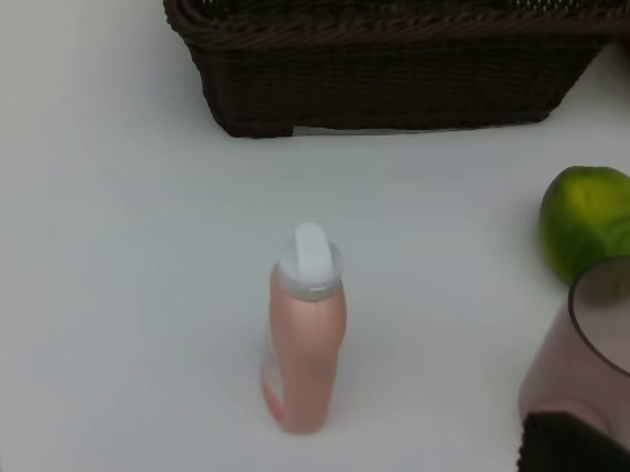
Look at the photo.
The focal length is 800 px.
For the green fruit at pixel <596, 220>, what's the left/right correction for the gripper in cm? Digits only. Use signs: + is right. 19.3
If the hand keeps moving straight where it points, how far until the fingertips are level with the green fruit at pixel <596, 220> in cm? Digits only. 30.2
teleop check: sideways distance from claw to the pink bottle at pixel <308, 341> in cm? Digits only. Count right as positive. 2.9
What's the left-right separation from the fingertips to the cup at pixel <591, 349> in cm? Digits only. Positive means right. 14.3
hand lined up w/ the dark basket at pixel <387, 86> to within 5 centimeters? No
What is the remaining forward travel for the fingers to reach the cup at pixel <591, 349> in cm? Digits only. 18.4
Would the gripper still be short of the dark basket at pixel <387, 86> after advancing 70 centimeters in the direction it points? No
